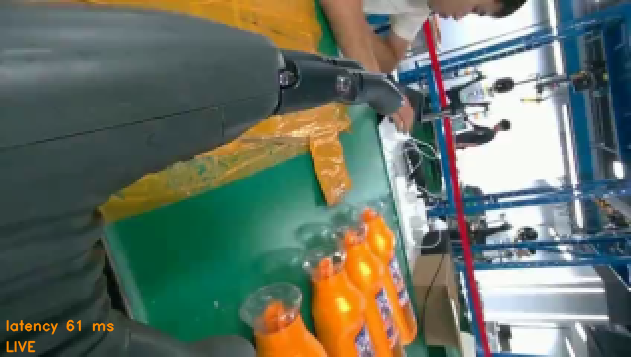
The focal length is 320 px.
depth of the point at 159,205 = 26.1 cm
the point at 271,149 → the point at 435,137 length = 236.1 cm
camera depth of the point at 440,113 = 236.3 cm
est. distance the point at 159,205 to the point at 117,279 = 6.4 cm
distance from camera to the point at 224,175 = 33.1 cm
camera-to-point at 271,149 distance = 41.4 cm
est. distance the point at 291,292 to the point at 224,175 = 13.9 cm
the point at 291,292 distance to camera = 32.7 cm
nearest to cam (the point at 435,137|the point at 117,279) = the point at 117,279
